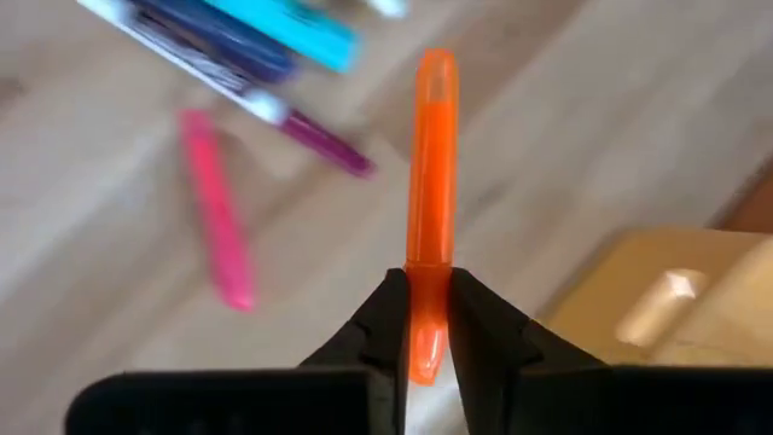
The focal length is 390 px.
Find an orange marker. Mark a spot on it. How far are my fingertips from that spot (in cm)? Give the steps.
Where the fingertips would meet: at (430, 285), depth: about 10.9 cm
Orange marker: at (433, 163), depth: about 9.8 cm
Ahead = object depth - fingertip depth = 9.8 - 10.9 = -1.1 cm
Right of the fingertips: about -0.1 cm
Down from the fingertips: about -3.2 cm
Distance = sqrt(ahead^2 + right^2 + down^2) = sqrt((-1.1)^2 + (-0.1)^2 + (-3.2)^2) = 3.4 cm
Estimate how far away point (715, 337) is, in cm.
17.1
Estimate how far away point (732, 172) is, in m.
0.28
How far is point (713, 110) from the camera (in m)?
0.26
